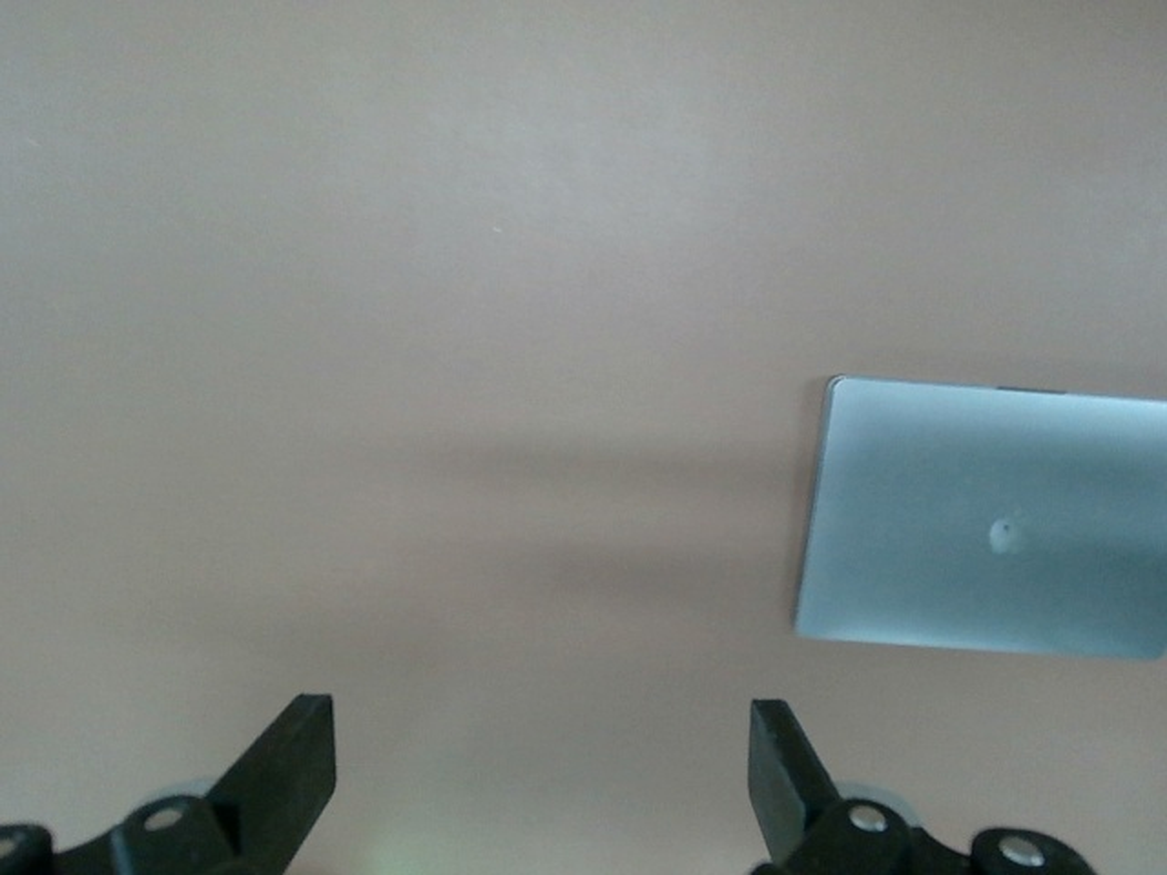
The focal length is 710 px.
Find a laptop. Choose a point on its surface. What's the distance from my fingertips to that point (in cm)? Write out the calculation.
Where the fingertips would meet: pixel (544, 712), depth ≈ 16.4 cm
Laptop: pixel (991, 518), depth ≈ 54.3 cm
Ahead = object depth − fingertip depth = 54.3 − 16.4 = 37.9 cm
Right of the fingertips ≈ 32.1 cm
Down from the fingertips ≈ -0.6 cm
Distance = √(ahead² + right² + down²) = √(37.9² + 32.1² + (-0.6)²) = 49.7 cm
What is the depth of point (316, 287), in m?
0.510
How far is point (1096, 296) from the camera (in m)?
0.511
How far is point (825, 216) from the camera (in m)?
0.500
